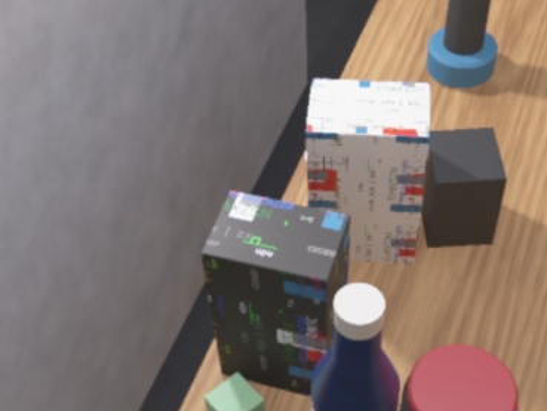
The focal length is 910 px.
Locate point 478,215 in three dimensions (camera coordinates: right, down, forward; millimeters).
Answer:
(185, 10, 831)

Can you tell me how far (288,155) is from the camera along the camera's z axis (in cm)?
185.7

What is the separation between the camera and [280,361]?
28.86 inches

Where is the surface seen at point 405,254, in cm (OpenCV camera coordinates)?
(12.1, 4.5, 84.1)

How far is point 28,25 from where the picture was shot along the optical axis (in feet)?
3.067

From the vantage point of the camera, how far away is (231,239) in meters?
0.663

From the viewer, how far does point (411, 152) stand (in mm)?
743

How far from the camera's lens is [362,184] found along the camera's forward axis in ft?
2.552

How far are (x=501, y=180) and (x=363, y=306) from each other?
30.4cm

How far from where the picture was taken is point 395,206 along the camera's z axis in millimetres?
794

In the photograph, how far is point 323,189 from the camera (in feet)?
2.583
